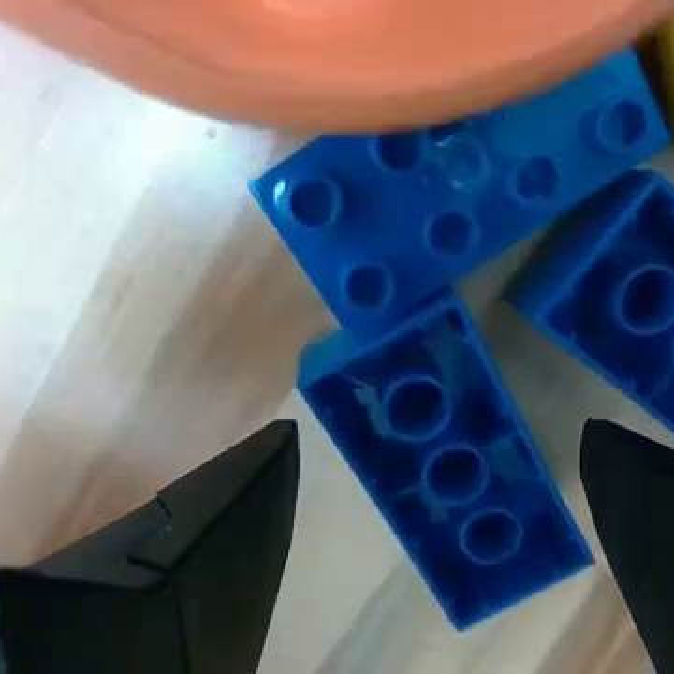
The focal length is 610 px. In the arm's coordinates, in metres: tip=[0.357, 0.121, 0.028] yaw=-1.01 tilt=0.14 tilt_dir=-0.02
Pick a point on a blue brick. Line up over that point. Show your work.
Blue brick: at (450, 467)
Going straight down, the gripper lands at: (443, 448)
Error right in the picture ≈ 0.002 m
Error up in the picture ≈ -0.005 m
Picture right, in the arm's axes = (cos(yaw), sin(yaw)) = (cos(-1.01), sin(-1.01)) = (0.532, -0.847)
Picture up, in the arm's axes = (-sin(yaw), cos(yaw)) = (0.847, 0.532)
Move = error right · picture right + error up · picture up = 0.002 · (0.532, -0.847) + (-0.005) · (0.847, 0.532) = (-0.003, -0.004) m
Goal = tip + move = (0.357, 0.121) + (-0.003, -0.004) = (0.354, 0.117) m
Length of the move = √((-0.003)² + (-0.004)²) = 0.005 m
Lined up before moving (within 0.02 m)? 0.005 < 0.02, so yes
